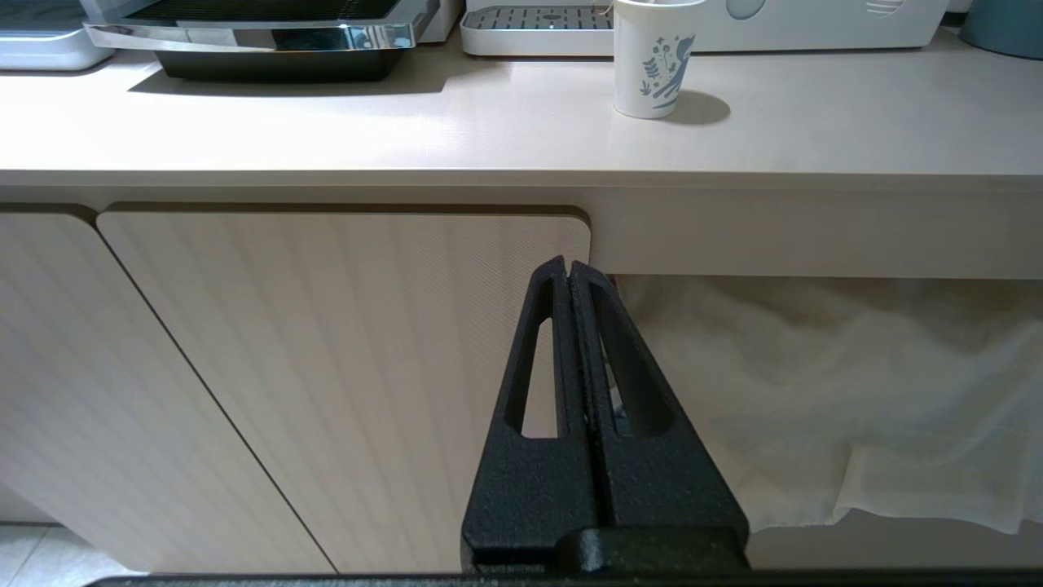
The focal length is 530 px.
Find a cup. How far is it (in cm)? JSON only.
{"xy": [653, 25], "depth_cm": 39.4}
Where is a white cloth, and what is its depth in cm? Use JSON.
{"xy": [856, 384], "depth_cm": 69.7}
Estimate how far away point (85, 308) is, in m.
0.507
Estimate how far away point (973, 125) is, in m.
0.437
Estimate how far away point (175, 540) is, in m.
0.897
